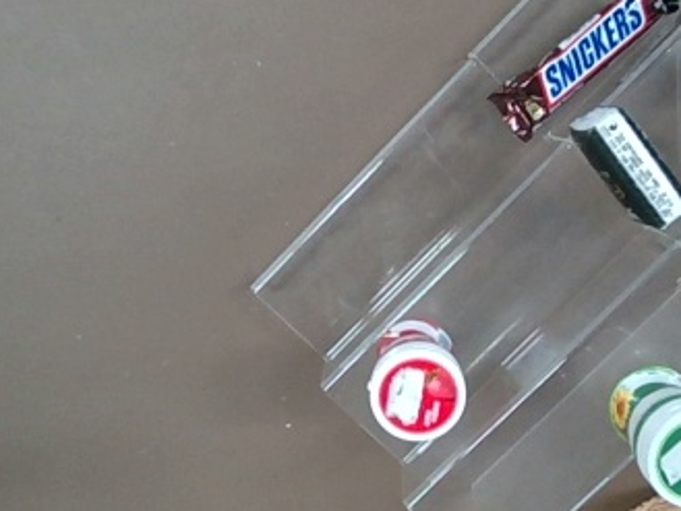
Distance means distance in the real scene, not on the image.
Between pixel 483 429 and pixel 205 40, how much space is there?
0.34 m

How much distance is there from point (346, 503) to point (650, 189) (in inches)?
13.46

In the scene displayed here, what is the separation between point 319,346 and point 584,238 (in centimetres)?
21.0

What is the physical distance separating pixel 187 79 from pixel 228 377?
217mm

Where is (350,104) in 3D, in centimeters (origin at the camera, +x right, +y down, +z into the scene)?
(0.8, -10.7, 58.7)

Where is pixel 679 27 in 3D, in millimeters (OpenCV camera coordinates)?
(228, -154, 538)

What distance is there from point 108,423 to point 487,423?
0.28 m

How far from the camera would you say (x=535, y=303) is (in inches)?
23.39

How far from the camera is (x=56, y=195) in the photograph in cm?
61.1

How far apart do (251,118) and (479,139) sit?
6.36 inches

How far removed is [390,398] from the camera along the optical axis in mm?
419

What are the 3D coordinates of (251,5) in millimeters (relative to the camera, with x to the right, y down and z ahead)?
(-60, -172, 581)

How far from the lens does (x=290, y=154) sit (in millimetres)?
595

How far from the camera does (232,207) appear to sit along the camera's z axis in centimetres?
60.3

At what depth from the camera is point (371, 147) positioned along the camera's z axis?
1.935ft

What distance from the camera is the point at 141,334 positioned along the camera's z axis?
2.037 feet

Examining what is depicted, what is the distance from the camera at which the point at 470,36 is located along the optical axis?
0.57m

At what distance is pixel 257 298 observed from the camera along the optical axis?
0.61 m
